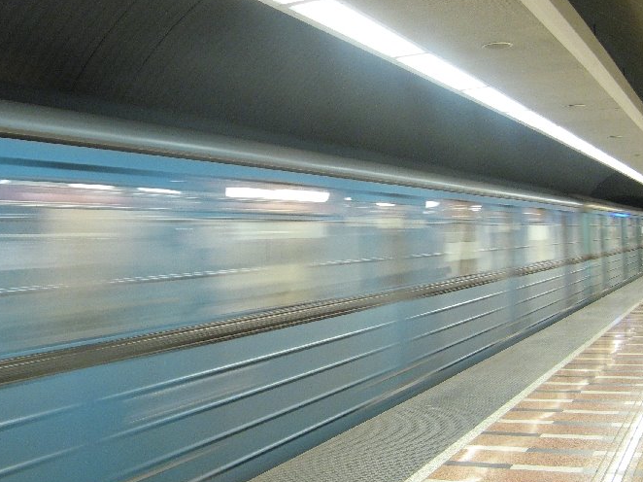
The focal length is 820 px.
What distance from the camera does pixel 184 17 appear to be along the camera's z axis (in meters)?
5.16

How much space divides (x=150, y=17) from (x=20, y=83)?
2.80 ft

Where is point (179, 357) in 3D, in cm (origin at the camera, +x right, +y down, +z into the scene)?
(-73, 59, 420)

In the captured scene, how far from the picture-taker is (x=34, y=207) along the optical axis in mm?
3429

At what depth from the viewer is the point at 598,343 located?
10784mm

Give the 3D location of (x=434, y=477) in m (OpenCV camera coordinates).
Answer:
(0.68, 1.41, 4.91)

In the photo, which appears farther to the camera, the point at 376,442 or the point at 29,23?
the point at 376,442

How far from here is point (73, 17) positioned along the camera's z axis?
4569 mm

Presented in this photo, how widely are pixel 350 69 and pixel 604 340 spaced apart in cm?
597

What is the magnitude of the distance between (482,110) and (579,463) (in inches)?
207

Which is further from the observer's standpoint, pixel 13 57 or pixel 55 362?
pixel 13 57

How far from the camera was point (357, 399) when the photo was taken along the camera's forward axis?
619 centimetres

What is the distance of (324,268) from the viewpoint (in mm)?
5725

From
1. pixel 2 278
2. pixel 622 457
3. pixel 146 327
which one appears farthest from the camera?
pixel 622 457

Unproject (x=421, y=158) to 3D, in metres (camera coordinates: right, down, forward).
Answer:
(1.23, -1.02, 10.26)

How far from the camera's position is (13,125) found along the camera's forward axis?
10.9ft

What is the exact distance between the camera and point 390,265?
6.84m

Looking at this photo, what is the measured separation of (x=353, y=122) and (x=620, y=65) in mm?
2986

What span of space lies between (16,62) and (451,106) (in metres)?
5.36

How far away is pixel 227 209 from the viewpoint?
4.64m

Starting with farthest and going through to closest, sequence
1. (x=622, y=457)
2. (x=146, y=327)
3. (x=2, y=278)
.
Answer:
(x=622, y=457) > (x=146, y=327) > (x=2, y=278)

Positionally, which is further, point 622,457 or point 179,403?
point 622,457

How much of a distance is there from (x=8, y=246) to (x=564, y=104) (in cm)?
532
